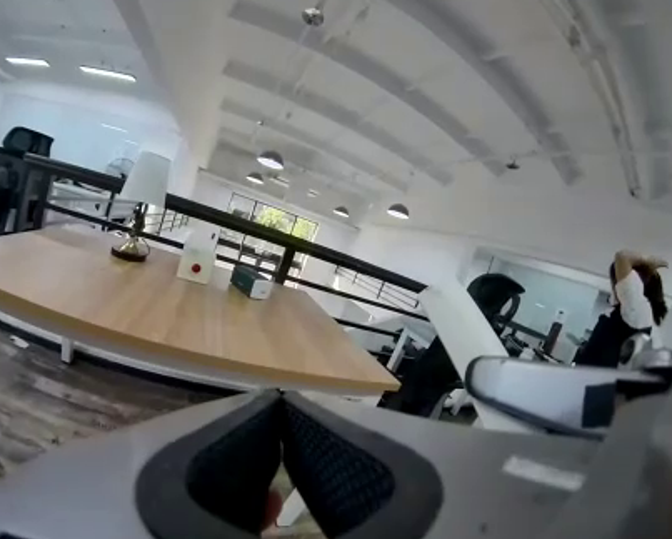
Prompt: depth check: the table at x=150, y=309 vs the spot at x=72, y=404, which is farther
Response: The spot at x=72, y=404

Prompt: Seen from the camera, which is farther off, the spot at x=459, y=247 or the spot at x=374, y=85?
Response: The spot at x=459, y=247

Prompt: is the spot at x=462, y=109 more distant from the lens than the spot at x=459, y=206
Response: No

